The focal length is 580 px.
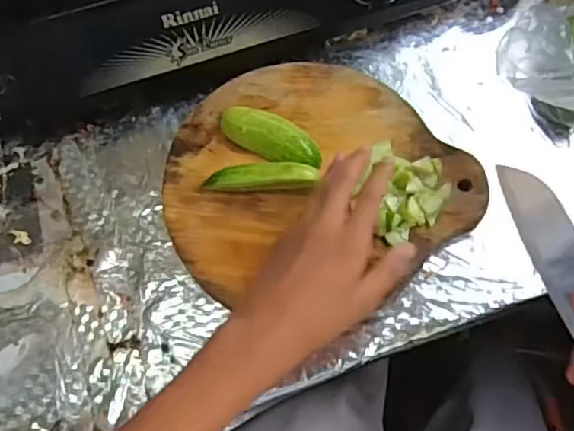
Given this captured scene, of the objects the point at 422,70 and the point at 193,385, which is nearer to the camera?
the point at 193,385

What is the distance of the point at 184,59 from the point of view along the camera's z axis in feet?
1.716

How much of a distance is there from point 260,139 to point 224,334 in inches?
7.13

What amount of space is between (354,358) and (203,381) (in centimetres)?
13.5

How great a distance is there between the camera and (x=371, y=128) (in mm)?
518

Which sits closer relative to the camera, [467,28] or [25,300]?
[25,300]

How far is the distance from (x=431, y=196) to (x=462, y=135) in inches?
3.71

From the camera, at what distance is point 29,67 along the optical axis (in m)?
0.510

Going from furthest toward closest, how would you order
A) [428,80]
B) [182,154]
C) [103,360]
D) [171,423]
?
[428,80] → [182,154] → [103,360] → [171,423]

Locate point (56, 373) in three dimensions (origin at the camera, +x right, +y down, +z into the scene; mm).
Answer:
(-178, 122, 455)

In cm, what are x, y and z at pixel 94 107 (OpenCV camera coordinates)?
(-18.3, -10.3, 54.5)

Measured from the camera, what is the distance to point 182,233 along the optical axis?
47.9cm

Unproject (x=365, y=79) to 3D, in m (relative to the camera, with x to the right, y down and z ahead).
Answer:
(0.074, -0.129, 0.540)

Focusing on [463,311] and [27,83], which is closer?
[463,311]

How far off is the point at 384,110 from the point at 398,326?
0.640 ft

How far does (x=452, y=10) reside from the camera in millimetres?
602

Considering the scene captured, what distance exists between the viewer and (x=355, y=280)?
0.406 metres

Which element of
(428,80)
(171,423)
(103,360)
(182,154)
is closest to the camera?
(171,423)

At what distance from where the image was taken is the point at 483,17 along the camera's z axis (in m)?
0.598

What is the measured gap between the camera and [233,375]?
366mm

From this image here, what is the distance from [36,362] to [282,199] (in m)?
0.234

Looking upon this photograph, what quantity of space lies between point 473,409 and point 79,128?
467 millimetres

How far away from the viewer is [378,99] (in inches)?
20.92
